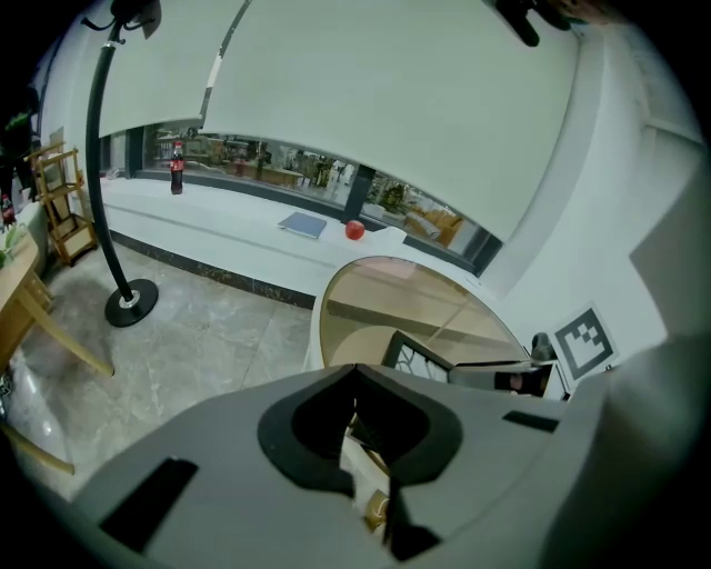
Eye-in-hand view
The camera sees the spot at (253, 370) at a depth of 492 mm.
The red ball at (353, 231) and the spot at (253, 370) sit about 631 mm from each other.
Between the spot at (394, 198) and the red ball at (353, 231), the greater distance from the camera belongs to the spot at (394, 198).
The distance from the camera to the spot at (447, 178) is 611 mm.
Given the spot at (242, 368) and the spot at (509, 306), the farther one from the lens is the spot at (509, 306).
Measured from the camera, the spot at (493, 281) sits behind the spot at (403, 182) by 228 mm.
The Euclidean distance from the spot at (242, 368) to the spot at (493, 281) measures 1333 mm.
